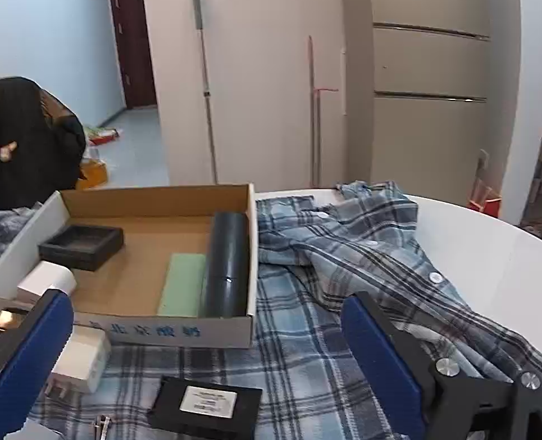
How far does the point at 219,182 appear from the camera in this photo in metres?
1.799

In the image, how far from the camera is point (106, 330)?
0.752 ft

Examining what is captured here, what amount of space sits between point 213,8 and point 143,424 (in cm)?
162.6

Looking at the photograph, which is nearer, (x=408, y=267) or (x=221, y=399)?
(x=221, y=399)

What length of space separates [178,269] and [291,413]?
0.539 feet

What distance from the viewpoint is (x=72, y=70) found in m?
2.710

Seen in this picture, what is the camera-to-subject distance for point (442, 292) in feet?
0.860

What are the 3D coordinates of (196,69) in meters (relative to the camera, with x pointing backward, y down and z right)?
(-1.504, -0.718, -0.334)

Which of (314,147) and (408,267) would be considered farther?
(314,147)

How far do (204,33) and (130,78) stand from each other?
3.010 metres

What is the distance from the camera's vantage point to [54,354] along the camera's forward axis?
0.081m

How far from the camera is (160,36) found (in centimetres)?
141.3

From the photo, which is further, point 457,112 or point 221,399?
point 457,112

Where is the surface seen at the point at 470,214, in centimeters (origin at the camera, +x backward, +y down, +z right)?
(-40.6, -0.2, 26.9)

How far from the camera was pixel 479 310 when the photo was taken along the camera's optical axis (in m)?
0.268

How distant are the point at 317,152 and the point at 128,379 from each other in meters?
1.392

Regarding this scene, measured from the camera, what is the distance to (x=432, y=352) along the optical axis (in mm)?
217

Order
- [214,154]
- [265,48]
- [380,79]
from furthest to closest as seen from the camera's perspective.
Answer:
[214,154] > [265,48] > [380,79]

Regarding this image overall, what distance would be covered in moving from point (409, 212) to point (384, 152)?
0.992 m

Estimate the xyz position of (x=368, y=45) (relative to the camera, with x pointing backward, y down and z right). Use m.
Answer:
(-1.119, -0.621, 0.385)

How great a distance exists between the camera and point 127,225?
1.210ft

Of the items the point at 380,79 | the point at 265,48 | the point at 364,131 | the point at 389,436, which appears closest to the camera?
the point at 389,436

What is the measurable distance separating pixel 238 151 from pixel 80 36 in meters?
2.549
